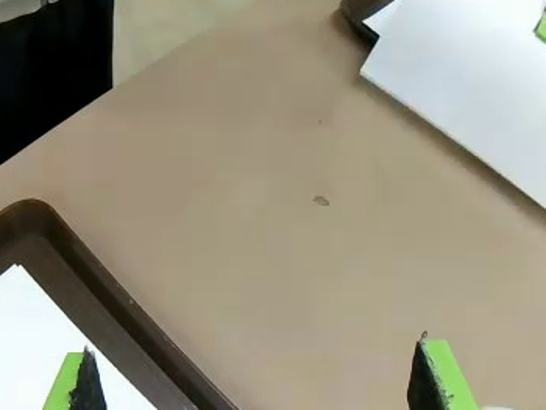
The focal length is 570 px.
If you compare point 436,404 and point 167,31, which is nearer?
point 436,404

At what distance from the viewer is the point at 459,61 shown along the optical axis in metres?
0.583

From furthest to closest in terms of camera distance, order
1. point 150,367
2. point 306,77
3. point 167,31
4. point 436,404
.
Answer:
point 167,31 > point 306,77 > point 150,367 > point 436,404

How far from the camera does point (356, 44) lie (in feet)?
2.249

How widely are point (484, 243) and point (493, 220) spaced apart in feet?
0.115

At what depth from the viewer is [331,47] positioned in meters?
0.672

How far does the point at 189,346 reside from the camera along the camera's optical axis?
47.1 centimetres

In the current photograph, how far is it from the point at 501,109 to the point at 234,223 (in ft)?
1.050

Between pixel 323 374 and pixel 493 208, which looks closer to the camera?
pixel 323 374

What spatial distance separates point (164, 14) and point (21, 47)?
1.290 meters

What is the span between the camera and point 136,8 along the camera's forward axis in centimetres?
182.8

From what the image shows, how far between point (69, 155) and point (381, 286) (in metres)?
0.331

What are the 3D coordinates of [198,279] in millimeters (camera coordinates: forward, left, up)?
(501, 66, -67)

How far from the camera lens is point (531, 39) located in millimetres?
553

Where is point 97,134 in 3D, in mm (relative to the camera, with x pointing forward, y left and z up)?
(544, 175, 70)

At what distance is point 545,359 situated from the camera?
54.3cm

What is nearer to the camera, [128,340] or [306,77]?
[128,340]

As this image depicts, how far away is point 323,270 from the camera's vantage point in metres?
0.533

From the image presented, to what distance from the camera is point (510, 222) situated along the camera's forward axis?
0.614 meters

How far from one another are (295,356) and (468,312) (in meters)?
0.191

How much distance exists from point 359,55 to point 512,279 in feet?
1.063

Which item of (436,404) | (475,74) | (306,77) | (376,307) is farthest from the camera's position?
(306,77)

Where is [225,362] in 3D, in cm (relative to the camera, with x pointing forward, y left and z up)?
(47.2, 4.0, -13.6)
